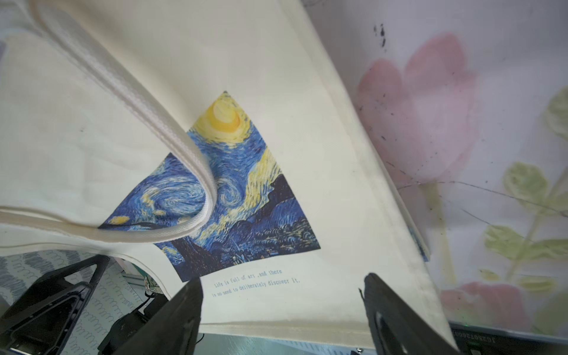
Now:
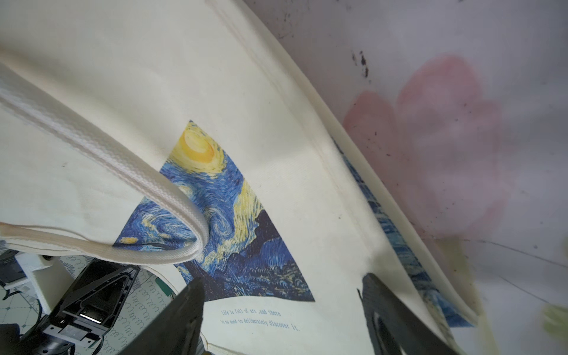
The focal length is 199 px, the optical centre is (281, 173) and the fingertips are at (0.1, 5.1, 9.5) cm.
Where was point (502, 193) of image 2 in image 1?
[472, 143]
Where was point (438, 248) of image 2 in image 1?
[420, 192]
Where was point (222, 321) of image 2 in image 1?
[213, 295]
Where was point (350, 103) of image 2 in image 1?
[366, 68]
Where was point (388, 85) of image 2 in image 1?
[399, 54]
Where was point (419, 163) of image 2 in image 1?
[415, 120]
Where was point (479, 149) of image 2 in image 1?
[460, 108]
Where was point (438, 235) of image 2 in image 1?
[422, 180]
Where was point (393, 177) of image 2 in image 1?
[393, 133]
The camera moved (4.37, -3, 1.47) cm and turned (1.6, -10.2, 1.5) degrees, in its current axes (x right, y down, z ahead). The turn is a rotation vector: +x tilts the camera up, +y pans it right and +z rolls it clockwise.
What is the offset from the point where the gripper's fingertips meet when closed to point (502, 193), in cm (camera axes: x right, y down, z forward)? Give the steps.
Same point in image 1: (472, 143)
Lens distortion: small
Corrected for the turn = (472, 143) rotated by (-1.6, 10.2, -1.5) degrees = (553, 136)
Disparity in y = 136 - 193 = -57 px
Pixels from centre = 136 - 173 = -37 px
Depth = (focal length · move down - pixels from centre · move ahead) / disparity = (199 · (-3) - (-37) · 1.47) / (-57) = (-597 - (-54.39)) / (-57) = -542.61 / (-57) = 9.5 cm
Right of the camera = (x - centre x) · depth / focal length = (502 - 281) · 9.5 / 199 = 10.6 cm
Down from the camera = (y - centre y) · depth / focal length = (193 - 173) · 9.5 / 199 = 1.0 cm
Offset = (right, down, depth) - fingertips = (10.6, 1.0, 9.5) - (0.1, 5.1, 9.5) = (10.5, -4.1, 0.0) cm
Between the fingers? no
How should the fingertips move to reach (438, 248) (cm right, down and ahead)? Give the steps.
Same point in image 1: (420, 192)
Lens distortion: small
Corrected for the turn = (420, 192) rotated by (-1.6, 10.2, -1.5) degrees = (482, 196)
Disparity in y = 196 - 248 = -52 px
Pixels from centre = 196 - 173 = 23 px
Depth = (focal length · move down - pixels from centre · move ahead) / disparity = (199 · (-3) - 23 · 1.47) / (-52) = (-597 - 33.81) / (-52) = -630.81 / (-52) = 12.1 cm
Right of the camera ≈ 9.6 cm
Down from the camera ≈ 4.3 cm
Offset = (right, down, depth) - fingertips = (9.6, 4.3, 12.1) - (0.1, 5.1, 9.5) = (9.5, -0.8, 2.6) cm
Between the fingers? no
